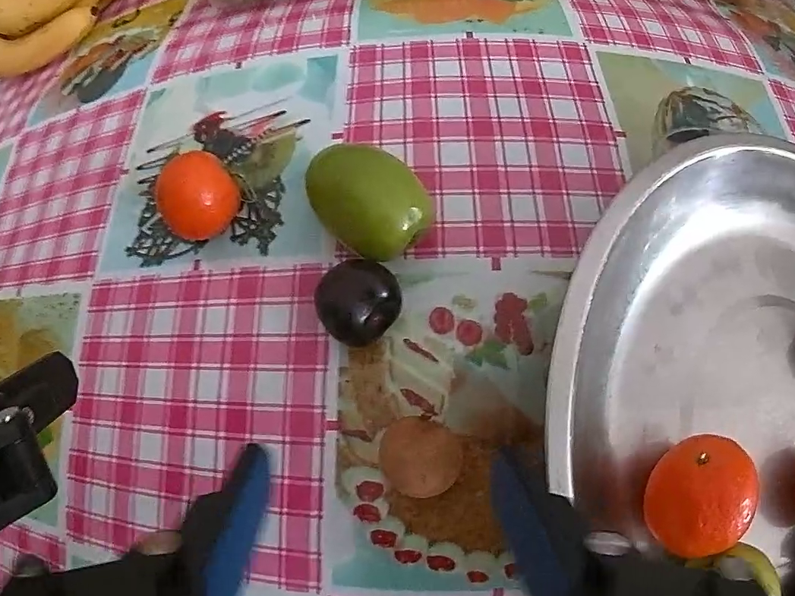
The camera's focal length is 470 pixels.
1. After swapping the positions of the plum and the orange seen at column 197, row 193 in an editor, which side of the plum is the orange seen at column 197, row 193 on, right or left?
right
2. With image rows numbered from the top starting at zero, is the row number of the green fruit seen at column 368, row 203 larger than that of the plum?
no
3. If a laser pointer's dot moved from the plum to the orange seen at column 197, row 193 on a screen displaying this picture, would it travel left or right?
left
